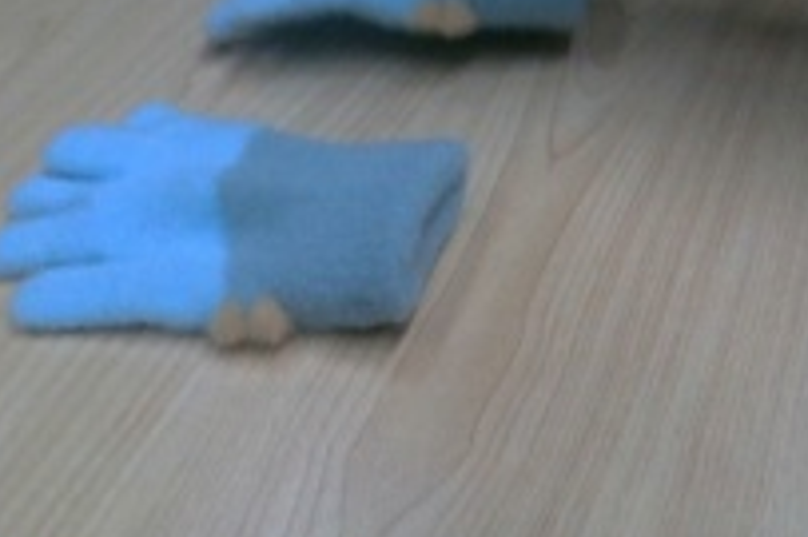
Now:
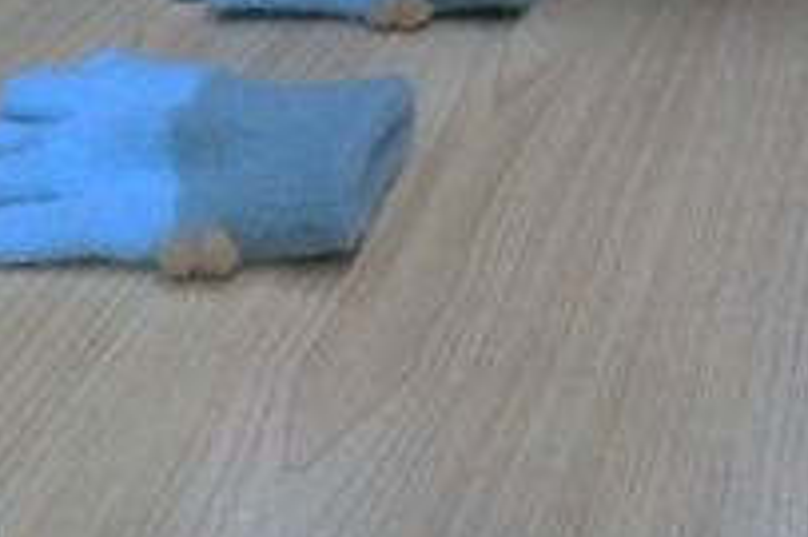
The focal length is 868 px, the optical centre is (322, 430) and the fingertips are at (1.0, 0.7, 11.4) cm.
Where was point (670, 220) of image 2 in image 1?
[733, 291]
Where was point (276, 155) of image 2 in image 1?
[326, 222]
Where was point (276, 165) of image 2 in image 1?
[327, 233]
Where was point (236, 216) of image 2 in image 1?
[287, 286]
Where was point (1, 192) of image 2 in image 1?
[50, 254]
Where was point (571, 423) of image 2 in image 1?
[633, 513]
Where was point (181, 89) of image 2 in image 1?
[228, 148]
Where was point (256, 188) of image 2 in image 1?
[307, 258]
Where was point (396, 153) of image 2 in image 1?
[447, 218]
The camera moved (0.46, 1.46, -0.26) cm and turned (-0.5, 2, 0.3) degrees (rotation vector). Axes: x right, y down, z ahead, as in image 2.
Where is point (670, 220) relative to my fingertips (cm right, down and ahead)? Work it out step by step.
In image 1: (733, 291)
Lens distortion: small
Corrected for the turn = (733, 291) rotated by (0.5, -2, -0.3) degrees = (696, 283)
Disparity in y = 283 − 220 = 63 px
Pixels from centre = 283 − 430 = -147 px
Depth = (focal length × move down − pixels from centre × move ahead) ÷ disparity = (868 × 1.46 − (-147) × (-0.26)) ÷ 63 = (1267.28 − 38.22) ÷ 63 = 1229.06 ÷ 63 = 19.5 cm
Right of the camera = (x − centre x) × depth ÷ focal length = (670 − 322) × 19.5 ÷ 868 = 7.8 cm
Down from the camera = (y − centre y) × depth ÷ focal length = (220 − 430) × 19.5 ÷ 868 = -4.7 cm
From the fingertips = (right, down, depth) − fingertips = (7.8, -4.7, 19.5) − (1.0, 0.7, 11.4) = (6.8, -5.4, 8.1) cm
Between the fingers? no
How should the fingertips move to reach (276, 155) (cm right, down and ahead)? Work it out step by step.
In image 1: (326, 222)
Lens distortion: small
Corrected for the turn = (326, 222) rotated by (0.5, -2, -0.3) degrees = (295, 214)
Disparity in y = 214 − 155 = 59 px
Pixels from centre = 214 − 430 = -216 px
Depth = (focal length × move down − pixels from centre × move ahead) ÷ disparity = (868 × 1.46 − (-216) × (-0.26)) ÷ 59 = (1267.28 − 56.16) ÷ 59 = 1211.12 ÷ 59 = 20.5 cm
Right of the camera = (x − centre x) × depth ÷ focal length = (276 − 322) × 20.5 ÷ 868 = -1.1 cm
Down from the camera = (y − centre y) × depth ÷ focal length = (155 − 430) × 20.5 ÷ 868 = -6.5 cm
From the fingertips = (right, down, depth) − fingertips = (-1.1, -6.5, 20.5) − (1.0, 0.7, 11.4) = (-2.1, -7.2, 9.1) cm
Between the fingers? no
